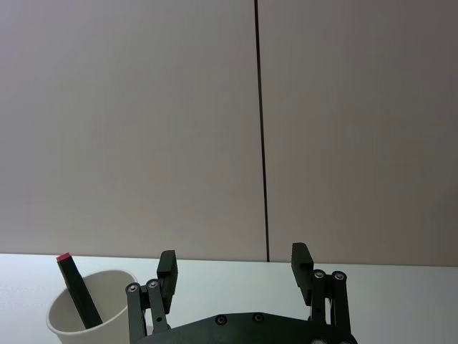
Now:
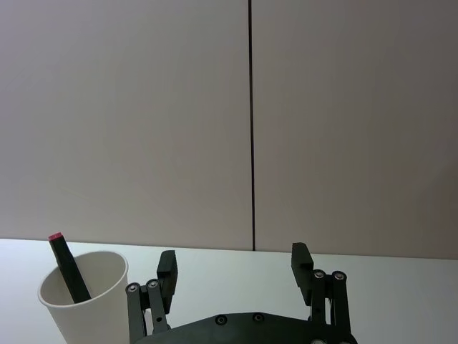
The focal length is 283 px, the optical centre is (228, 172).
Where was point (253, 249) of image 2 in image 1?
[267, 260]
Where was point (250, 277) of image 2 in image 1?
[265, 290]
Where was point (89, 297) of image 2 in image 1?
[101, 321]
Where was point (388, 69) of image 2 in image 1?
[402, 69]
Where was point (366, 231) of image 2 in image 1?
[384, 238]
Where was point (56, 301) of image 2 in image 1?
[66, 327]
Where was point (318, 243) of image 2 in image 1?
[335, 251]
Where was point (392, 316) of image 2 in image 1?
[419, 330]
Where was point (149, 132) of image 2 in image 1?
[155, 145]
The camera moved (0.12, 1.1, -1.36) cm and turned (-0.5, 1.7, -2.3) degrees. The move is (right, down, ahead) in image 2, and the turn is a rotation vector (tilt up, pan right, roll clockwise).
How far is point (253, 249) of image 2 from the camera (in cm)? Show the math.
Same point in image 1: (267, 260)
Lens distortion: small
Without the rotation = (267, 260) rotated by (0.5, -1.7, 2.3) degrees = (255, 258)
Shift in y = 258 - 249 = 9 px, too small to triangulate
Estimated depth ≈ 50.1 cm
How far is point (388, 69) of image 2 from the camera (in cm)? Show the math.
Same point in image 1: (402, 69)
Lens distortion: small
Without the rotation = (402, 69) rotated by (0.5, -1.7, 2.3) degrees = (395, 75)
Shift in x = 395 - 388 = 7 px, too small to triangulate
Estimated depth ≈ 35.3 cm
